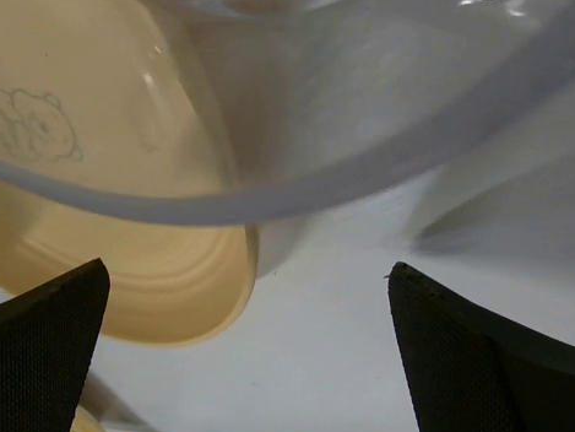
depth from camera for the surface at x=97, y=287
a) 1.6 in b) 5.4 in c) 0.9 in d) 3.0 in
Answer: b
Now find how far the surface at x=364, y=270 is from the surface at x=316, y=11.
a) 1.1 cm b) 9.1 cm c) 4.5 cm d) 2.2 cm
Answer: b
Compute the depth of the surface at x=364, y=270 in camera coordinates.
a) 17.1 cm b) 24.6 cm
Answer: a
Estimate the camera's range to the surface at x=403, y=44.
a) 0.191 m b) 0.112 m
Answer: b
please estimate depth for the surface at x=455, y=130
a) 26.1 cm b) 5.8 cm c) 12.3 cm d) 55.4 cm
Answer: c
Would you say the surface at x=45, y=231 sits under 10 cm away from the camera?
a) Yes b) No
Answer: b
